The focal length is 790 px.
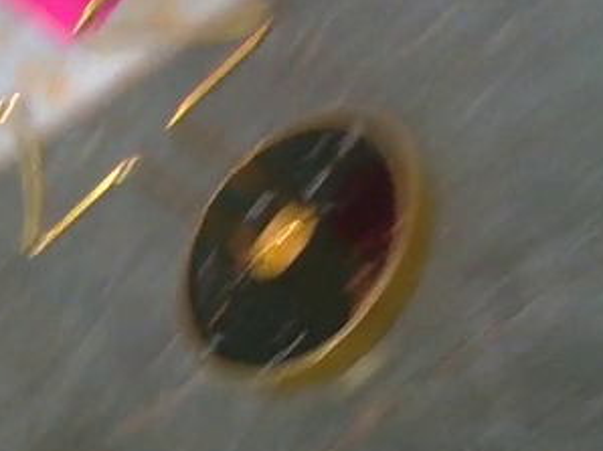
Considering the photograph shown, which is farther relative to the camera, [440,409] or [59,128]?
[59,128]

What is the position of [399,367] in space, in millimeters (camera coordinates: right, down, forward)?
(44, 65, 360)

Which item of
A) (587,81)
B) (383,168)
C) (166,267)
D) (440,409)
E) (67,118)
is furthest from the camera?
(67,118)

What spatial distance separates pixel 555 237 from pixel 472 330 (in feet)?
0.171

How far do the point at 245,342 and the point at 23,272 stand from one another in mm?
309

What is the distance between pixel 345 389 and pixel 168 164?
25.4cm

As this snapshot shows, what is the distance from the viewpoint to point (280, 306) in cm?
39.7

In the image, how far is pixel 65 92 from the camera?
714 millimetres

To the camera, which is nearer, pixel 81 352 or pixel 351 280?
pixel 351 280

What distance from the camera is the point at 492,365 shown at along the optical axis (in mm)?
331

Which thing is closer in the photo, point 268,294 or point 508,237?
point 508,237

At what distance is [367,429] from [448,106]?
171mm

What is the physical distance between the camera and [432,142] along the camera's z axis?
1.354 feet

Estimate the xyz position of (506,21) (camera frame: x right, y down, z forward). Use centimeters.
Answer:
(10.4, -10.4, 42.0)

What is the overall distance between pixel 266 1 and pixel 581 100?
28.4cm

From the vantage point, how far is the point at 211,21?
0.621 metres

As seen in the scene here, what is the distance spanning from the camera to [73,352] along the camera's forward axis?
0.535m

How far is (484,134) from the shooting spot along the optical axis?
1.290ft

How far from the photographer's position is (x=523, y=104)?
38.6 cm

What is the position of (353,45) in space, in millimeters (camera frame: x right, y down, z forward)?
(30, -108, 491)

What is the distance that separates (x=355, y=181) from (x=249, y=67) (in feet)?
0.604

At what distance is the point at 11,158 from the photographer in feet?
2.482

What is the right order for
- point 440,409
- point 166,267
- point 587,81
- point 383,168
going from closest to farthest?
point 440,409
point 587,81
point 383,168
point 166,267
